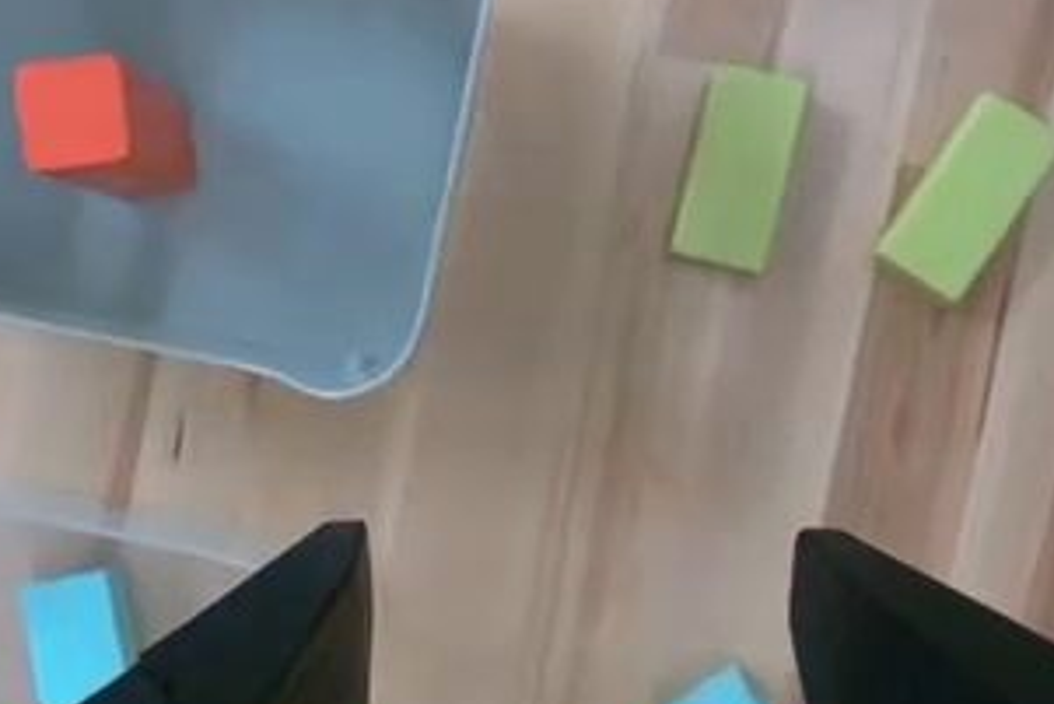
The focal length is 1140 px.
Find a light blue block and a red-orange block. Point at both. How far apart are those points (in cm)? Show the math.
Light blue block: at (71, 639), depth ≈ 35.2 cm
Red-orange block: at (96, 120), depth ≈ 30.6 cm
Gap in the image plane ≈ 15.2 cm
Depth gap = 35.2 − 30.6 = 4.6 cm
Total distance = √(gap in the image plane² + depth gap²) = √(15.2² + 4.6²) = 15.9 cm
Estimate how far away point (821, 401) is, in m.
0.358
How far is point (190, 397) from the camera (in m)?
0.368
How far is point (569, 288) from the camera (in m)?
0.362
